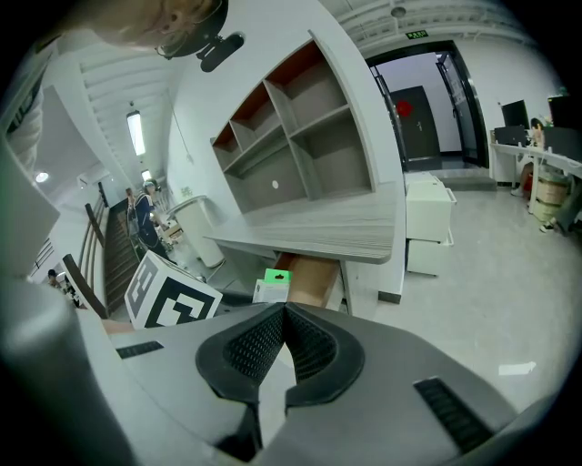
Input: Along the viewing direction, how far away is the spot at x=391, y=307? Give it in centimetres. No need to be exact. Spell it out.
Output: sixty-five centimetres
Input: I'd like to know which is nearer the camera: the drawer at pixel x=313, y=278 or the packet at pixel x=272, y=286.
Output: the packet
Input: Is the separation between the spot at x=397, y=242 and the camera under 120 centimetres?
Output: yes
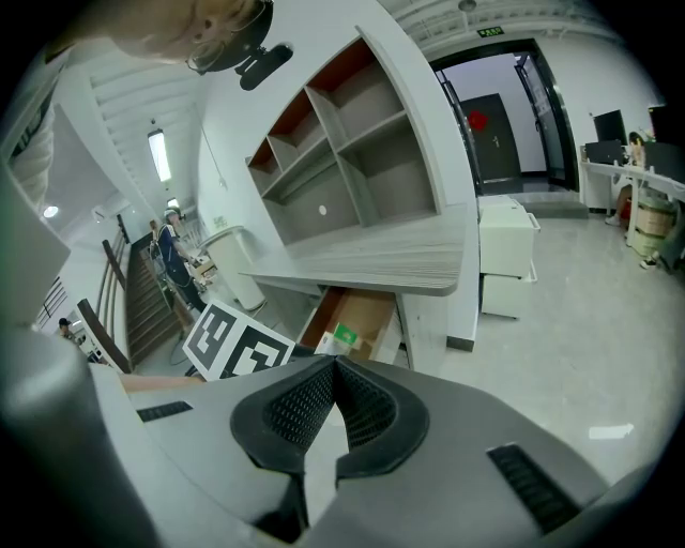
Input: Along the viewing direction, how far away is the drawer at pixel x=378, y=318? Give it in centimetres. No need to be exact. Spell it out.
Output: thirty-two centimetres
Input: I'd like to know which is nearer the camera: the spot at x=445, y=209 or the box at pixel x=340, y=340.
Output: the box at pixel x=340, y=340
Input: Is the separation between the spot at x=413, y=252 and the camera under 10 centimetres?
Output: no
